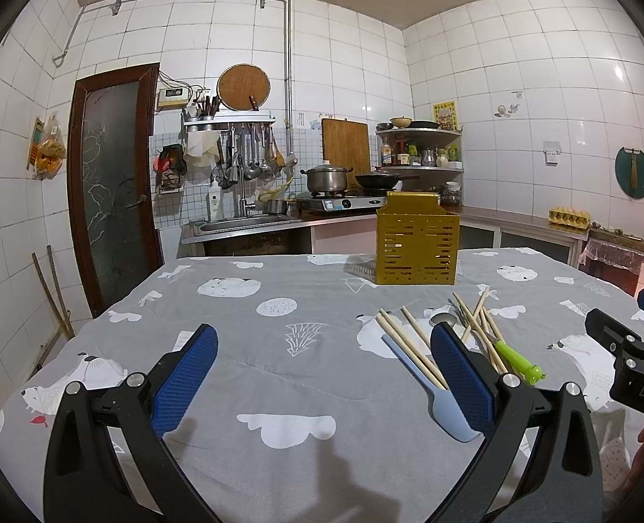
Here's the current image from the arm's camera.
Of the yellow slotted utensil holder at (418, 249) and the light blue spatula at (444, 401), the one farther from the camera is the yellow slotted utensil holder.
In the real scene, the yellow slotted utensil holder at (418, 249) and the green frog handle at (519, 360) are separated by 272 mm, point to point.
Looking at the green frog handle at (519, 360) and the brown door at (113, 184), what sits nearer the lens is the green frog handle.
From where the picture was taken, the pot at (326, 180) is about 1456 mm away.
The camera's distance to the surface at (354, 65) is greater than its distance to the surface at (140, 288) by 1318 mm.
